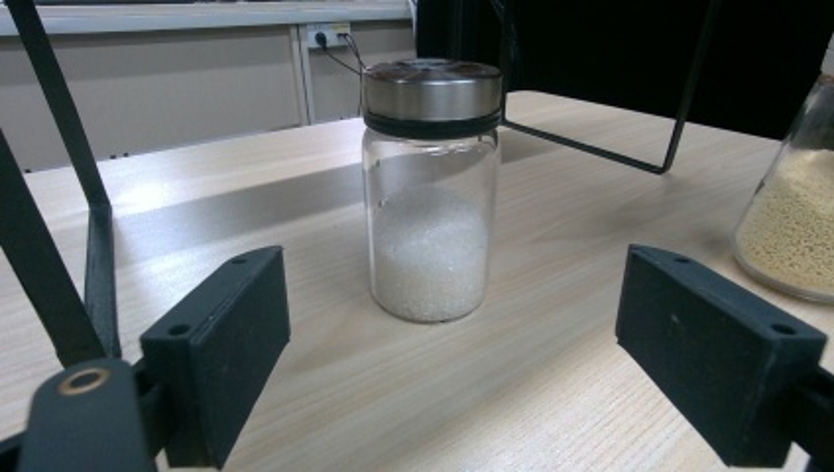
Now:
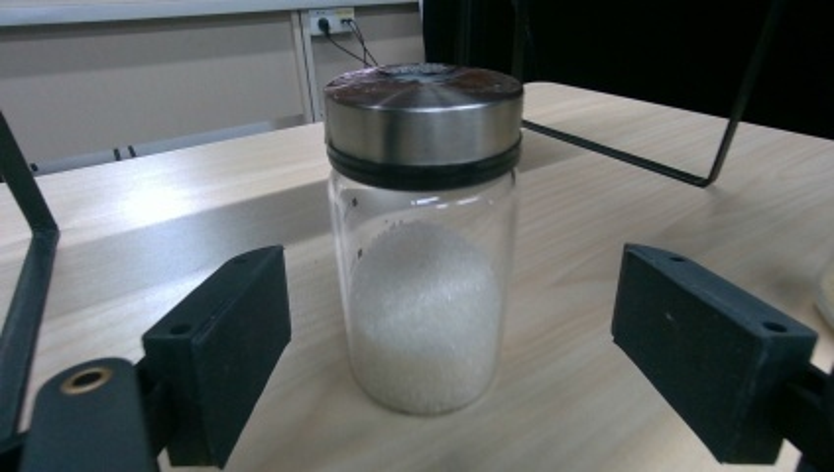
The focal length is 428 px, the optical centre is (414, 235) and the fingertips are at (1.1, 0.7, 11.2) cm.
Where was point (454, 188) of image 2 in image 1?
[453, 139]
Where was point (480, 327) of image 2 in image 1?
[472, 252]
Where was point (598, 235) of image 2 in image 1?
[569, 208]
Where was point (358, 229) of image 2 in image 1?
[379, 186]
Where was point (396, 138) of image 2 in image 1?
[414, 102]
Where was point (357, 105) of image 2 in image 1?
[388, 79]
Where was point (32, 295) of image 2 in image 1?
[103, 250]
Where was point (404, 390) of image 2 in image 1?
[415, 301]
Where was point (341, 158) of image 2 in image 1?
[375, 118]
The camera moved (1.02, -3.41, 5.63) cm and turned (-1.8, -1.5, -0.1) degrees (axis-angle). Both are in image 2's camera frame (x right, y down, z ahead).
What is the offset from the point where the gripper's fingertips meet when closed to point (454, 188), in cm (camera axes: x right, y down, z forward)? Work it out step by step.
Same point in image 1: (453, 139)
Lens distortion: small
Without the rotation = (453, 139) rotated by (1.8, 1.5, 0.1) degrees = (465, 125)
Shift in y = 125 - 188 = -63 px
Pixels from centre = 125 - 235 = -110 px
Depth = (focal length × move down - pixels from centre × move ahead) / shift = (428 × (-3.41) - (-110) × 5.63) / (-63) = (-1459.48 - (-619.3)) / (-63) = -840.18 / (-63) = 13.3 cm
Right of the camera = (x - centre x) × depth / focal length = (454 - 414) × 13.3 / 428 = 1.2 cm
Down from the camera = (y - centre y) × depth / focal length = (188 - 235) × 13.3 / 428 = -1.5 cm
From the fingertips = (right, down, depth) - fingertips = (1.2, -1.5, 13.3) - (1.1, 0.7, 11.2) = (0.1, -2.2, 2.1) cm
Between the fingers? no
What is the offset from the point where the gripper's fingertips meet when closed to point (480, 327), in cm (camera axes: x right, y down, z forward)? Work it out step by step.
Same point in image 1: (472, 252)
Lens distortion: small
Without the rotation = (472, 252) rotated by (1.8, 1.5, 0.1) degrees = (483, 239)
Shift in y = 239 - 327 = -88 px
Pixels from centre = 239 - 235 = 4 px
Depth = (focal length × move down - pixels from centre × move ahead) / shift = (428 × (-3.41) - 4 × 5.63) / (-88) = (-1459.48 - 22.52) / (-88) = -1482 / (-88) = 16.8 cm
Right of the camera = (x - centre x) × depth / focal length = (480 - 414) × 16.8 / 428 = 2.6 cm
Down from the camera = (y - centre y) × depth / focal length = (327 - 235) × 16.8 / 428 = 3.6 cm
From the fingertips = (right, down, depth) - fingertips = (2.6, 3.6, 16.8) - (1.1, 0.7, 11.2) = (1.5, 2.9, 5.6) cm
Between the fingers? no
